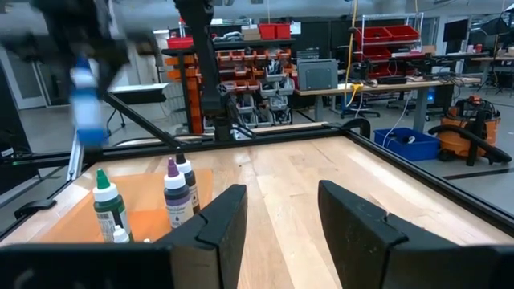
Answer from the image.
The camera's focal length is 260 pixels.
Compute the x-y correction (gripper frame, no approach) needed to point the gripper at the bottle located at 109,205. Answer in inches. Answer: Move the gripper 7.2 in to the left and 4.5 in down.
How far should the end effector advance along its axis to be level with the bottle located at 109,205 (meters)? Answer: Roughly 0.158 m ahead of the tips.
